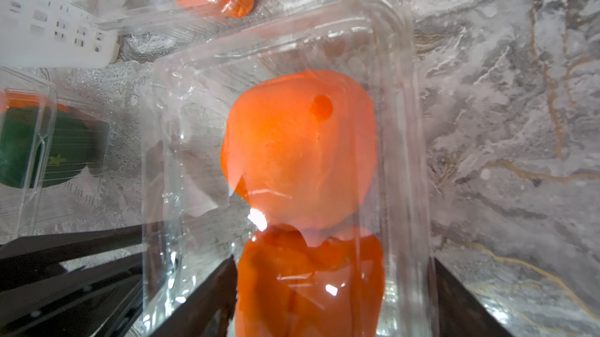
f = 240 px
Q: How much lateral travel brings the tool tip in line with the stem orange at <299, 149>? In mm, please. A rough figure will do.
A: 12 mm left.
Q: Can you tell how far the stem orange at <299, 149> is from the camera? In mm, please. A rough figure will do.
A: Approximately 98 mm.
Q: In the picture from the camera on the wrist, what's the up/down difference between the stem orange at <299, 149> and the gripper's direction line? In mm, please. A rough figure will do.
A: 40 mm up.
